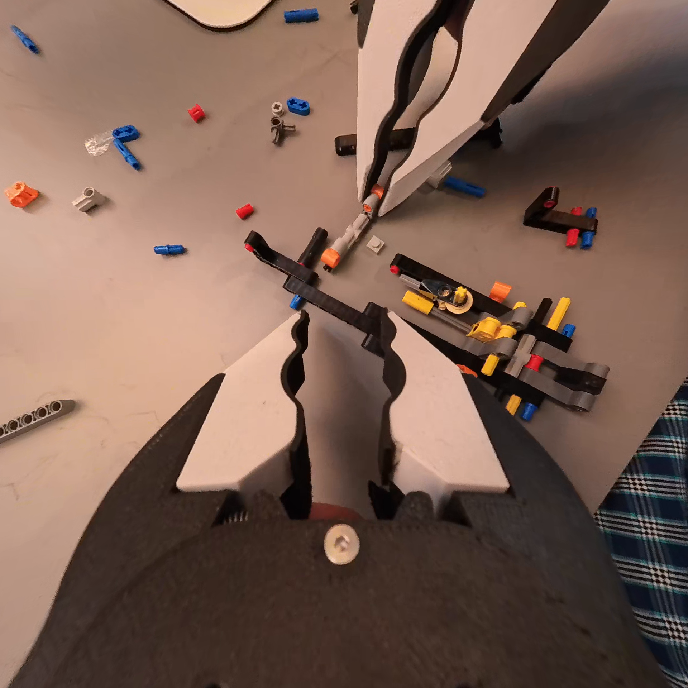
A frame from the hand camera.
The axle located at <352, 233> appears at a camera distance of 0.168 m.
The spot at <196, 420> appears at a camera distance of 0.077 m.
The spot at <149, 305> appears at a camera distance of 0.173 m.
